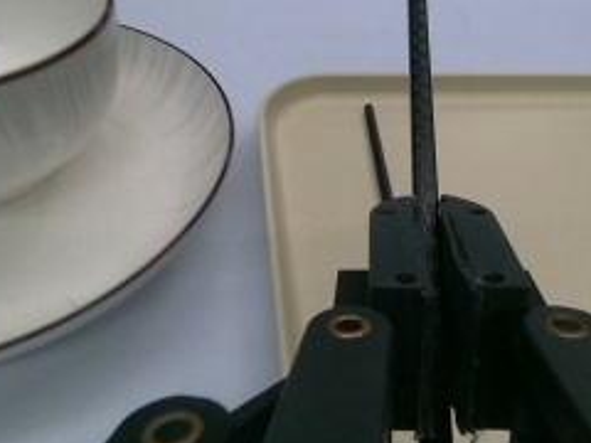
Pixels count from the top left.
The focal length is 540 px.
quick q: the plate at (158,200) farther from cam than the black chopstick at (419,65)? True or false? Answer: True
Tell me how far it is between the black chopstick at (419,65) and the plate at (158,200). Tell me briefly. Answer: About 12 centimetres, straight-line.
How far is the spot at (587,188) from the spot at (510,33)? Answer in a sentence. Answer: I get 15 centimetres.
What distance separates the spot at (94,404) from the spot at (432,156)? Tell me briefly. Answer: Looks like 12 centimetres.
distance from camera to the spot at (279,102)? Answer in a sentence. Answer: The spot at (279,102) sits about 26 centimetres away.
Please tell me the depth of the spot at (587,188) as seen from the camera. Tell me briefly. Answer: 23 centimetres from the camera.
